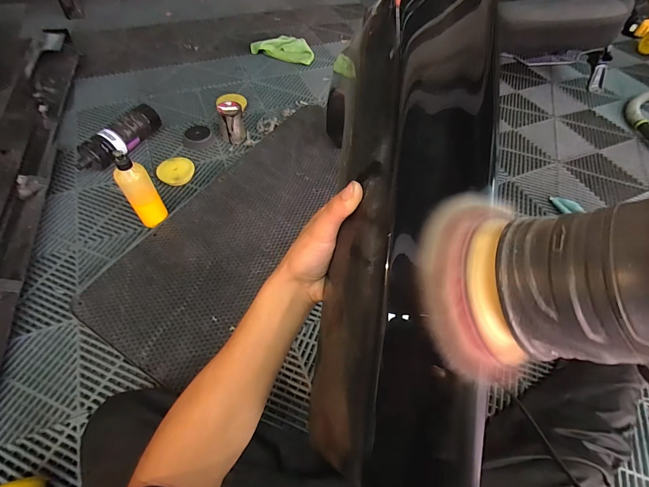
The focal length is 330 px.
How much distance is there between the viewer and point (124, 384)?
2.054 feet

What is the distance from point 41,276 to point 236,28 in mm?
1296

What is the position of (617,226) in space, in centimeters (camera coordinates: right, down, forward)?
(11.9, -0.7, 13.2)

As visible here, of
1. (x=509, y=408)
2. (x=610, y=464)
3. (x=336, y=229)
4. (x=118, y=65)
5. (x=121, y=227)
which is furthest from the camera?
(x=118, y=65)

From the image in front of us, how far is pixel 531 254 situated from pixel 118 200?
0.995 m

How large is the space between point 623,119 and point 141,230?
1.650m

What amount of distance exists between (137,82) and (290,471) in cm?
138.2

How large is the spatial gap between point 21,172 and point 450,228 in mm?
1188

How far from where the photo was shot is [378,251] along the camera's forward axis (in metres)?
0.241

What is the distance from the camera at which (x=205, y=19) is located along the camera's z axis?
1488 mm

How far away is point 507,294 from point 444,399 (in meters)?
0.094

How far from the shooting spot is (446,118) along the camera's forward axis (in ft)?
0.774

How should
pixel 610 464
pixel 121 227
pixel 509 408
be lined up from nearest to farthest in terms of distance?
pixel 610 464 → pixel 509 408 → pixel 121 227

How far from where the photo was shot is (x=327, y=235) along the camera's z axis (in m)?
0.294

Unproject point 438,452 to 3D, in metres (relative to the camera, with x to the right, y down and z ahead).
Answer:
(0.072, 0.132, 0.205)

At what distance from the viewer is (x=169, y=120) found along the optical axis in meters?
1.036

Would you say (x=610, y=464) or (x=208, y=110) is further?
(x=208, y=110)

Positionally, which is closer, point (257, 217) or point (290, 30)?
point (257, 217)

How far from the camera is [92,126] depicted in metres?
1.071

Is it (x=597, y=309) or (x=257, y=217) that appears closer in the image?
(x=597, y=309)

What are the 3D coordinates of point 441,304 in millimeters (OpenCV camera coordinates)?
(63, 33, 176)

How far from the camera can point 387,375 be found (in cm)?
22.6

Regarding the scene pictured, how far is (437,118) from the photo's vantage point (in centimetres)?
23.8
